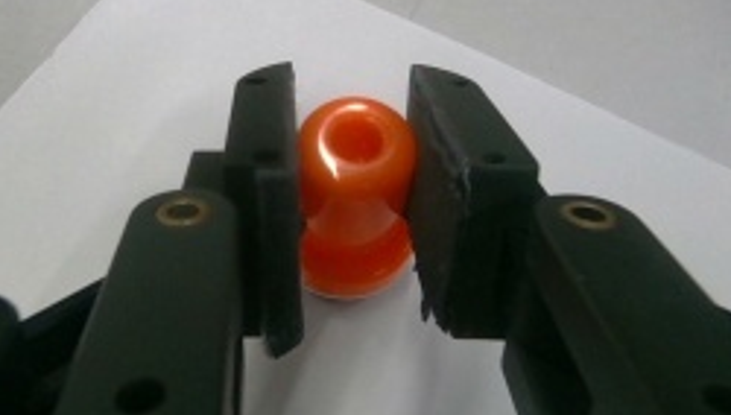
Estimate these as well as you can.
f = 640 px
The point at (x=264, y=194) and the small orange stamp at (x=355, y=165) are 2.4 centimetres apart.
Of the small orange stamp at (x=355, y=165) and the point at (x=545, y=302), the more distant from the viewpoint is the small orange stamp at (x=355, y=165).
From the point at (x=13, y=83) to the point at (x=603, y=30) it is 14.0 centimetres.
